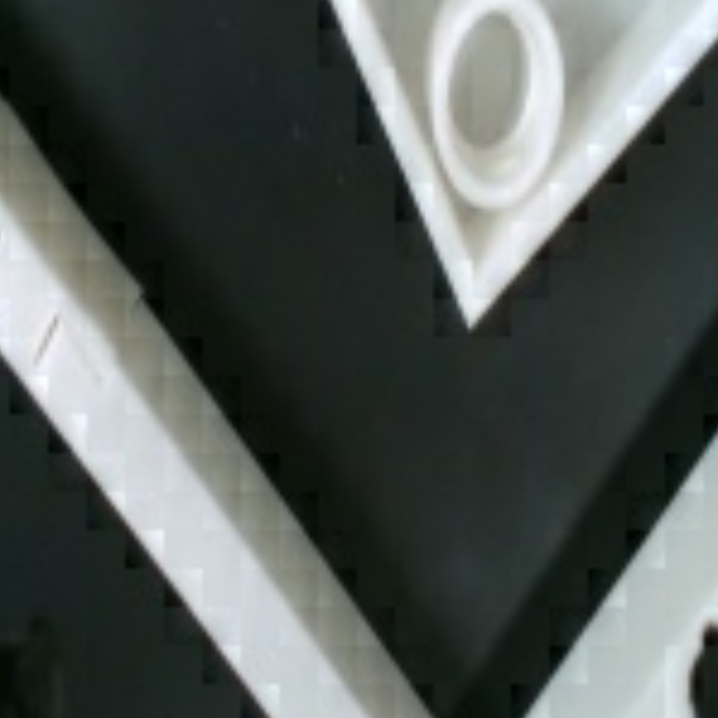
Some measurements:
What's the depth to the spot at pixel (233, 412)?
Estimated at 24.0 cm.
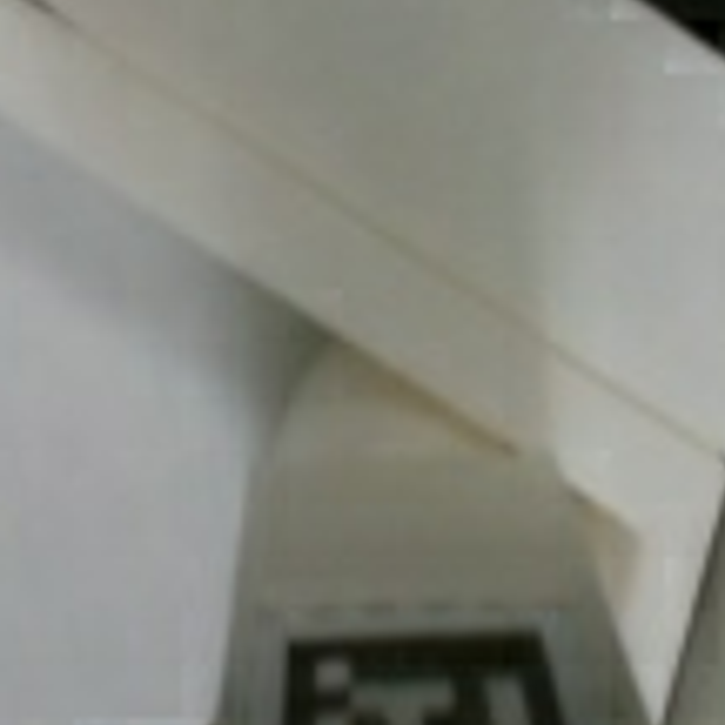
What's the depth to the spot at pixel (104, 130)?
Estimated at 10.0 cm.
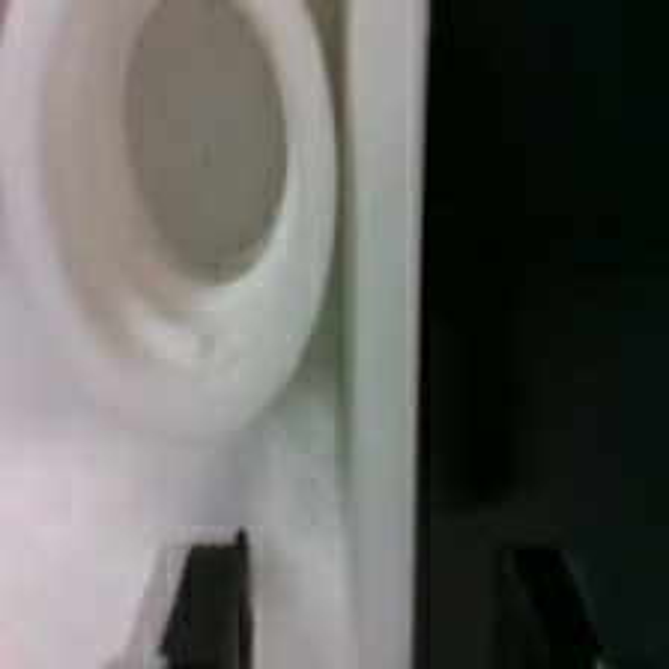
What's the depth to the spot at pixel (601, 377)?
Estimated at 9.2 cm.
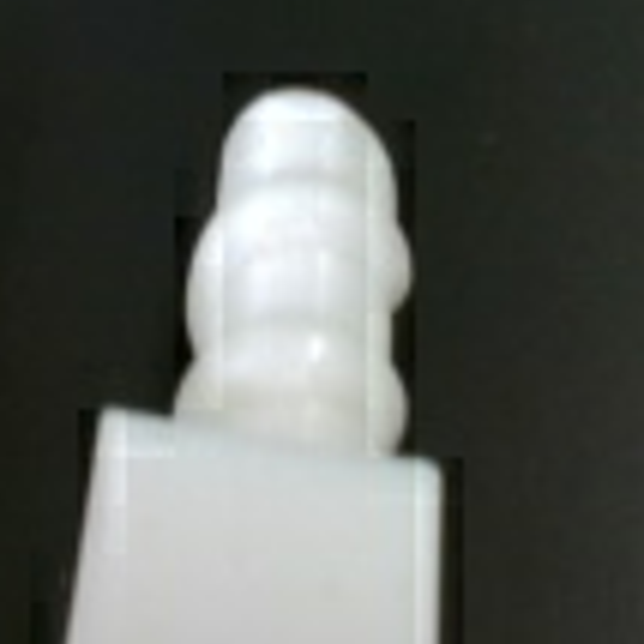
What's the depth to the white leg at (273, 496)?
Estimated at 8.0 cm.
